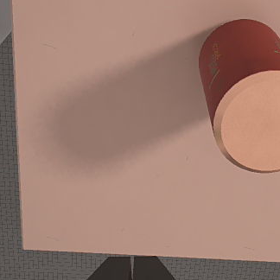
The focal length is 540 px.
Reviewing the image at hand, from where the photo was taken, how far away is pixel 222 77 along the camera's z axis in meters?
0.327

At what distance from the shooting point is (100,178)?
0.471 meters

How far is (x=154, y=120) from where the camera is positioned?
1.460 ft

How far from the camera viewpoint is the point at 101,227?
1.622 feet

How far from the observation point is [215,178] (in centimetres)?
46.9

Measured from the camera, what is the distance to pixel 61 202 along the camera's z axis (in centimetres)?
48.3

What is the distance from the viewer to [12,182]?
152.0 centimetres

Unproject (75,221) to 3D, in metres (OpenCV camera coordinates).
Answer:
(-0.058, 0.072, 0.491)

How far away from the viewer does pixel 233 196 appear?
0.477m

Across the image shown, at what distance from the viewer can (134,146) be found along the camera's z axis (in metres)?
0.456

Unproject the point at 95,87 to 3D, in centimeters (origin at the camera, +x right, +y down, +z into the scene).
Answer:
(-3.5, -4.1, 43.3)
